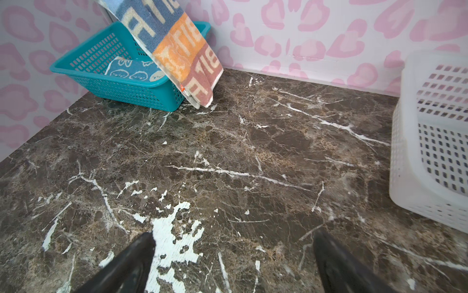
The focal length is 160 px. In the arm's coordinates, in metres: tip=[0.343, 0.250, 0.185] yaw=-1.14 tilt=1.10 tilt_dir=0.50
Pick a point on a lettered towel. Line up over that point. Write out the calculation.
Lettered towel: at (161, 27)
Going straight down, the gripper lands at: (247, 260)
Offset right in the image ≈ -0.124 m
Offset up in the image ≈ 0.317 m
Image right, in the arm's axes = (cos(yaw), sin(yaw)) = (cos(-1.14), sin(-1.14)) = (0.418, -0.909)
Image up, in the arm's axes = (-sin(yaw), cos(yaw)) = (0.909, 0.418)
Move = offset right × image right + offset up × image up = -0.124 × (0.418, -0.909) + 0.317 × (0.909, 0.418) = (0.236, 0.245) m
Target = tip + move = (0.343, 0.250) + (0.236, 0.245) = (0.579, 0.495) m
Length of the move = √(0.236² + 0.245²) = 0.340 m
Lined up to begin with (within 0.02 m)? 0.340 ≥ 0.02, so no
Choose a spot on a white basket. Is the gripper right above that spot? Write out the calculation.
White basket: at (423, 125)
Going straight down, the gripper lands at: (247, 260)
Offset right in the image ≈ 0.345 m
Offset up in the image ≈ 0.196 m
Image right, in the arm's axes = (cos(yaw), sin(yaw)) = (cos(-1.14), sin(-1.14)) = (0.418, -0.909)
Image up, in the arm's axes = (-sin(yaw), cos(yaw)) = (0.909, 0.418)
Move = offset right × image right + offset up × image up = 0.345 × (0.418, -0.909) + 0.196 × (0.909, 0.418) = (0.322, -0.232) m
Target = tip + move = (0.343, 0.250) + (0.322, -0.232) = (0.665, 0.018) m
Length of the move = √(0.322² + (-0.232)²) = 0.397 m
Lined up (within 0.02 m)? 0.397 ≥ 0.02, so no
